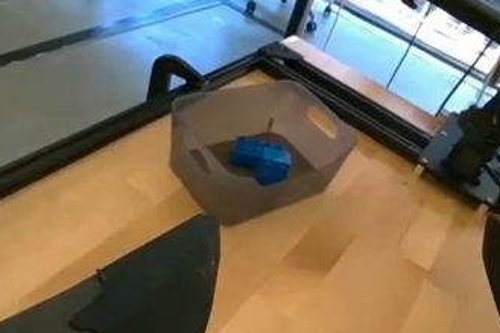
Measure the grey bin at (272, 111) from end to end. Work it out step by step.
Real size ≈ 23.1 cm
Endpoints: (172, 167), (354, 130)
Size in the image = √((354 − 172)² + (167 − 130)²) = 186 px
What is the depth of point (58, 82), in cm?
220.9
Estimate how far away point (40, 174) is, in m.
0.513
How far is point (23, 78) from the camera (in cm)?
215.1
